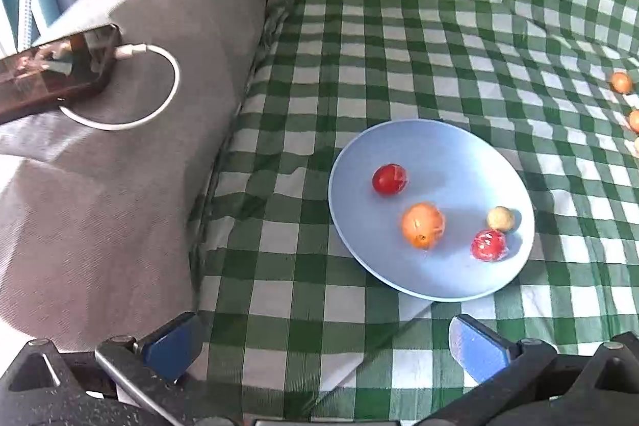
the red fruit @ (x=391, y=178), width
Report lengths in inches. 1.3
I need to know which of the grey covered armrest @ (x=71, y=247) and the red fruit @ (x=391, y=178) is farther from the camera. red fruit
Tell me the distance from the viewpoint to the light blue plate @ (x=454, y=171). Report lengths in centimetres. 37.2
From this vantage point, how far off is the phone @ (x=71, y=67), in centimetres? 20.3
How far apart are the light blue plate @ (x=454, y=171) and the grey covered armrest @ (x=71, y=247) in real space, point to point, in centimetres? 34.3
